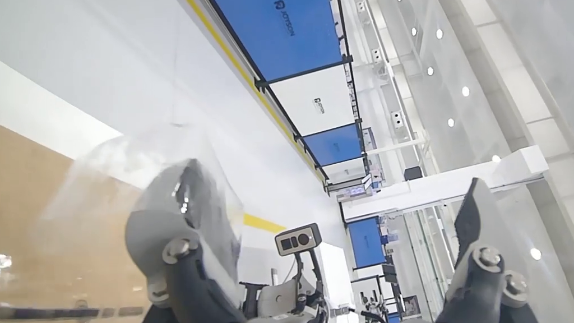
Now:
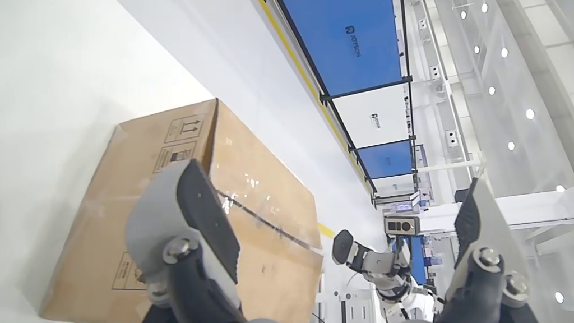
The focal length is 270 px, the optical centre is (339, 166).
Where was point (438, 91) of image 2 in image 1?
[380, 73]
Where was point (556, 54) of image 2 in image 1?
[486, 32]
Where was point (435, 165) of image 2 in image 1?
[383, 146]
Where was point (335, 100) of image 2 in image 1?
[273, 86]
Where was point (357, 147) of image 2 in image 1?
[303, 135]
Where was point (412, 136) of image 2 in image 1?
[359, 120]
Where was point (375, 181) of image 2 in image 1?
[326, 168]
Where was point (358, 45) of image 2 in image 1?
[291, 23]
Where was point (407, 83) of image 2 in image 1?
[347, 64]
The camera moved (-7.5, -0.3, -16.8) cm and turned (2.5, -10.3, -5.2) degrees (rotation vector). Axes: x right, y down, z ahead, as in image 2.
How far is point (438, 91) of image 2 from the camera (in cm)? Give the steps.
Match in image 1: (380, 73)
Lens distortion: small
Without the rotation = (380, 73) rotated by (-2.5, 10.3, 5.2) degrees = (439, 88)
Shift in y = 88 - 91 = -3 px, too small to triangulate
Estimated depth ~ 676.0 cm
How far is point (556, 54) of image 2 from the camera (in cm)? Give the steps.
Match in image 1: (486, 32)
Lens distortion: too large to triangulate
Estimated depth ~ 475.0 cm
